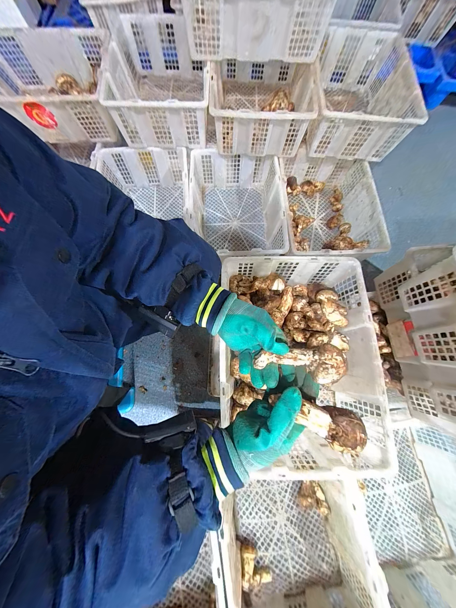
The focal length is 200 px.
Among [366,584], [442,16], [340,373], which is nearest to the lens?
[340,373]

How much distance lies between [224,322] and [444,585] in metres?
0.998

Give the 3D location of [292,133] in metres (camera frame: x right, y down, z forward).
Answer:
(0.222, -0.582, 0.689)

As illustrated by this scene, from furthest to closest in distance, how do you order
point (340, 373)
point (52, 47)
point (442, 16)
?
point (442, 16) → point (52, 47) → point (340, 373)

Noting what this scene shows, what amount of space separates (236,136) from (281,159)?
207mm

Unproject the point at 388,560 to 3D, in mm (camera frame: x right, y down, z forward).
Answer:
(481, 766, 604)

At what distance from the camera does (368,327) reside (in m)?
0.475

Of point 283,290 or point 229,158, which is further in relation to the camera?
point 229,158

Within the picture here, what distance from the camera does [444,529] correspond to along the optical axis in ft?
2.049

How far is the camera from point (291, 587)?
595mm

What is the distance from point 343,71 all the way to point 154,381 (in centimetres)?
143.3

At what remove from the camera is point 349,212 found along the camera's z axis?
849mm

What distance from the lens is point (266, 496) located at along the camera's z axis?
63.3cm

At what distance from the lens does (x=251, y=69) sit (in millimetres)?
808

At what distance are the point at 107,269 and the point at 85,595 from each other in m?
0.329

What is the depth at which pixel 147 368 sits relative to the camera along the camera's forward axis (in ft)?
2.462

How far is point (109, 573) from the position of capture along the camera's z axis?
185 mm

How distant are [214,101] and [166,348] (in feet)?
2.995

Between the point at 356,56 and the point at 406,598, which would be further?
the point at 356,56

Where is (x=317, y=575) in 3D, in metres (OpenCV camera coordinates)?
(0.266, 0.804, 0.598)

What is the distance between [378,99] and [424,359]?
98.5 centimetres

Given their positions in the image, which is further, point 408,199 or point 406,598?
point 408,199

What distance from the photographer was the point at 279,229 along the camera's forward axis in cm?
75.5
